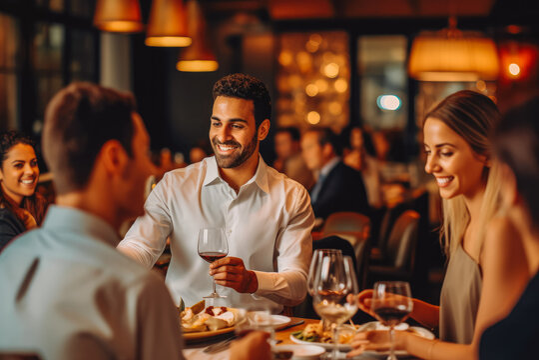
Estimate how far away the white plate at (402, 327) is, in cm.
194.0
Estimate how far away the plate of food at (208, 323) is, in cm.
194.2
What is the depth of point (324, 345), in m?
1.809
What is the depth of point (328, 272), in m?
1.733
